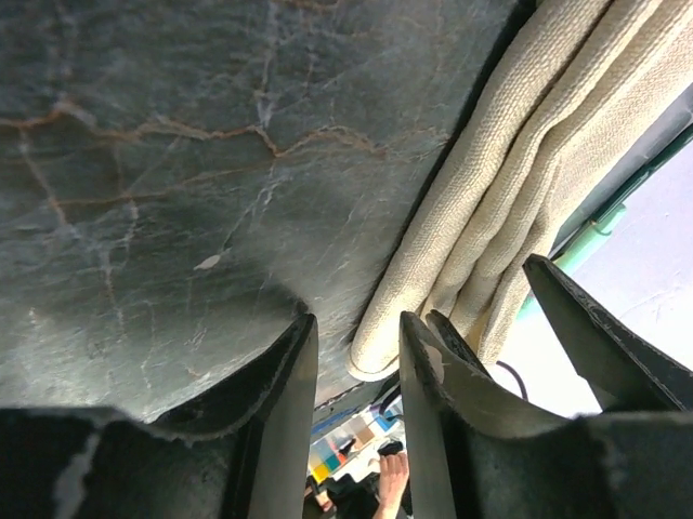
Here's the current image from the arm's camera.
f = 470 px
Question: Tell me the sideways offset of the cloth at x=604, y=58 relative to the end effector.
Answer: Approximately 48 millimetres right.

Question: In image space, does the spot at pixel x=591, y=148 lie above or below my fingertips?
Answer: The spot at pixel x=591, y=148 appears above the fingertips in the picture.

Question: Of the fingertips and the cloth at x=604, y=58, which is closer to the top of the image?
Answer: The cloth at x=604, y=58 is nearer the top of the image than the fingertips.

